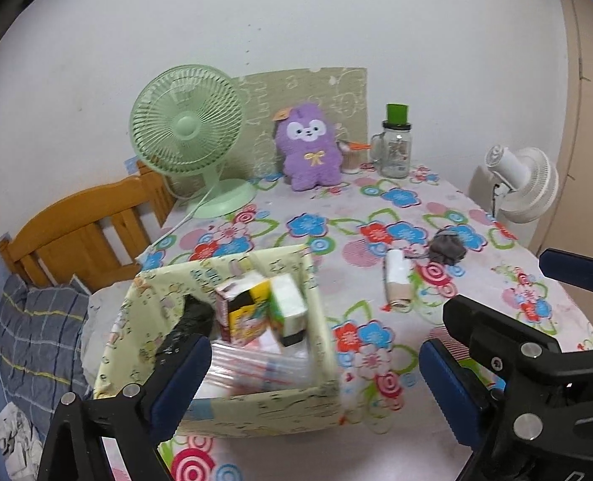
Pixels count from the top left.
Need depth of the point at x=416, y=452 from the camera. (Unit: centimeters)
Roughly 15.3 cm.

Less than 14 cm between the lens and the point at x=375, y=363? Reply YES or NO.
NO.

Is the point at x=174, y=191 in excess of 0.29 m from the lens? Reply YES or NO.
YES.

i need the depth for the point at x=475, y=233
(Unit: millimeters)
I'd estimate 398 mm.

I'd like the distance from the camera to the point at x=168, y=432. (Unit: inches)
Its depth is about 2.4 in.

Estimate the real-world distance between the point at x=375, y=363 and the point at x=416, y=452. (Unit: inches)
It comes to 4.2 in.

